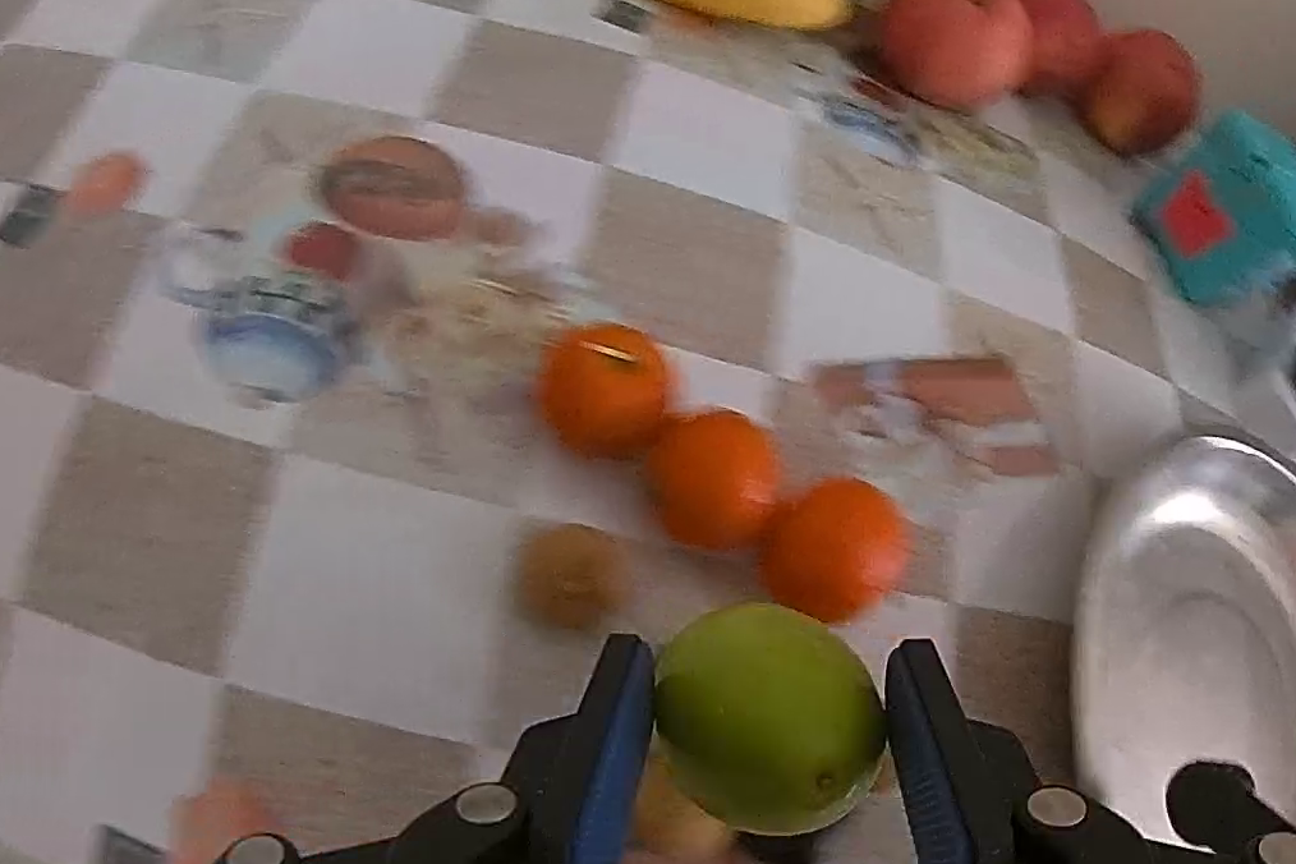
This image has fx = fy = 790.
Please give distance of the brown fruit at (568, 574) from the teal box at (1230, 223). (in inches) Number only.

13.8

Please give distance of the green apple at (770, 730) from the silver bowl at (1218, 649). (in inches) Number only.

10.3

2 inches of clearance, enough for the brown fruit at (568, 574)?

yes

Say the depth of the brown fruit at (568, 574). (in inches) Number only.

6.9

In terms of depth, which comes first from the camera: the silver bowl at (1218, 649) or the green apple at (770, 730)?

green apple

